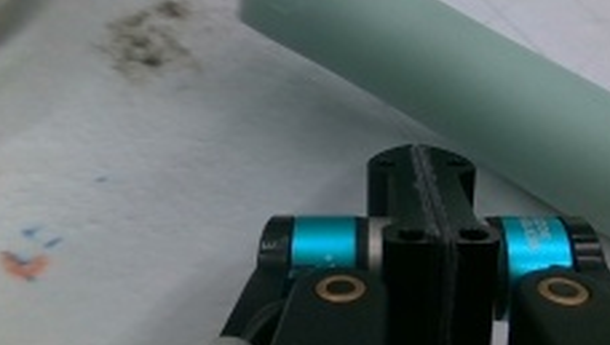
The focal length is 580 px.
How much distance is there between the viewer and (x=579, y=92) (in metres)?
0.109

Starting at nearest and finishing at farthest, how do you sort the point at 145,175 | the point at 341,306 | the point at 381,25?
the point at 341,306
the point at 381,25
the point at 145,175

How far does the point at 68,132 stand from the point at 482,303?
0.094m

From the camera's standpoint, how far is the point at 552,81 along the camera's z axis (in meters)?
0.108

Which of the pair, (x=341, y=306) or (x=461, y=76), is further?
(x=461, y=76)

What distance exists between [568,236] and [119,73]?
0.100 metres

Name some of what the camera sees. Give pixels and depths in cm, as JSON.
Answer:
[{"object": "mint-green handle", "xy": [515, 116], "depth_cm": 10.7}]

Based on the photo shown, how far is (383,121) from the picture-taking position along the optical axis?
13.1cm

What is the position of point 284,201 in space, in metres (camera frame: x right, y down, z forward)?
(-0.004, 0.006, 0.124)

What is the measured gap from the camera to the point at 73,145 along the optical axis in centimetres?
12.7

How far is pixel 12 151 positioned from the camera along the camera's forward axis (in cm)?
12.6

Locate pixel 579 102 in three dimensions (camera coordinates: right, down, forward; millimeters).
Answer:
(53, -14, 108)

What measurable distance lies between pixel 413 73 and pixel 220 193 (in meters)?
0.047

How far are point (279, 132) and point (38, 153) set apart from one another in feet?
0.164

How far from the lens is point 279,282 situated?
7.9 centimetres

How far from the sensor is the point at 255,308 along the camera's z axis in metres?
0.075

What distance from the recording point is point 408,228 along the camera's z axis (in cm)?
7.6

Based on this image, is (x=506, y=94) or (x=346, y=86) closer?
(x=506, y=94)
